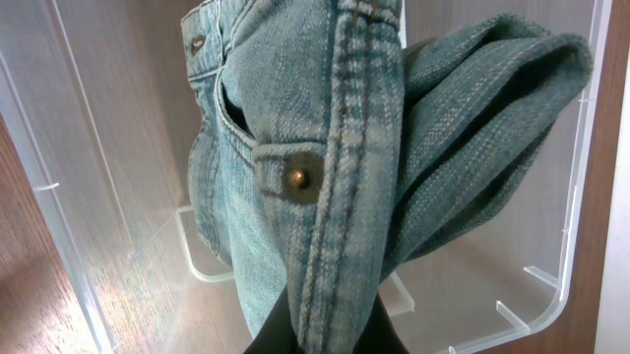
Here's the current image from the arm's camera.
range to point (73, 181):
245 mm
real distance point (410, 302) to point (73, 181):
275 mm
true distance point (20, 127) to point (601, 339):
674 mm
point (520, 225) depth:
371 mm
